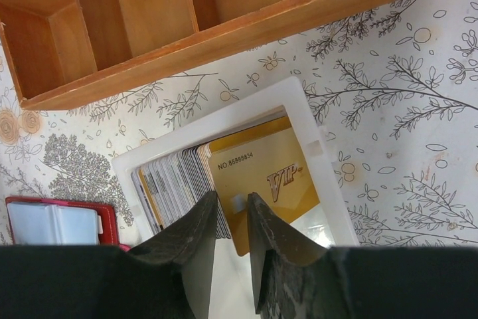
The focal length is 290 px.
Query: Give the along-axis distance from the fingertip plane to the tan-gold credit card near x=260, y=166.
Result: approx. 0.012 m
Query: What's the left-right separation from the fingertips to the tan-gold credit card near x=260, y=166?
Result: right: 0.015 m
